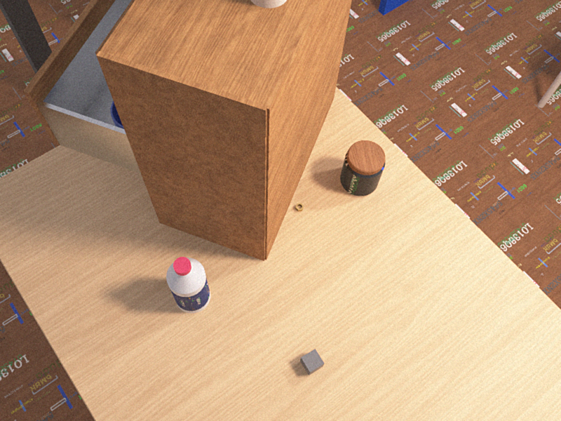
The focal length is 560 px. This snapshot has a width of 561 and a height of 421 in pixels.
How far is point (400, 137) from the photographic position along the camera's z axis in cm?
235.4

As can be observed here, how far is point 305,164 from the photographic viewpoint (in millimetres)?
1233

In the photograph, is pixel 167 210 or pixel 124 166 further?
pixel 167 210

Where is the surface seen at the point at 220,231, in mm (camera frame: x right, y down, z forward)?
(-117, 40, 1091)

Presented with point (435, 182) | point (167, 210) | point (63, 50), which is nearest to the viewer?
point (63, 50)

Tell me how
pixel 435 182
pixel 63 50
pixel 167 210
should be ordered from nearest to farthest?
1. pixel 63 50
2. pixel 167 210
3. pixel 435 182

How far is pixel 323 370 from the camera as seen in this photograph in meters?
1.049

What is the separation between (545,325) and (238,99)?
0.790m

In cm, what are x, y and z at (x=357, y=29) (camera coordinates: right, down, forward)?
(36.4, -84.8, 262.3)

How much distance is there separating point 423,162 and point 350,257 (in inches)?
49.80

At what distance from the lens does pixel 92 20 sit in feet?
3.329

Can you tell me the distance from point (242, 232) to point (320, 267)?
0.629 ft

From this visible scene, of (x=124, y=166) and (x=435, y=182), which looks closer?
(x=124, y=166)

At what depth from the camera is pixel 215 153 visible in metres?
0.832

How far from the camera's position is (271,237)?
1.106 metres

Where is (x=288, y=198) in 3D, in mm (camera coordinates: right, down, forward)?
(17, -25, 1151)

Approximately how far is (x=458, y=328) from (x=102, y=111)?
81.5 centimetres

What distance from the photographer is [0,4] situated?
1.912 metres

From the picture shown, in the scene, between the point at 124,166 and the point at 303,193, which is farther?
the point at 303,193

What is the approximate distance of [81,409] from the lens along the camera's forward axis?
1831mm

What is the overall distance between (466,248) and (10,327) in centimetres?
157.3

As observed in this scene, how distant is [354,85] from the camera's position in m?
2.473

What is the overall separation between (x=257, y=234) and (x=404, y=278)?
0.326 meters
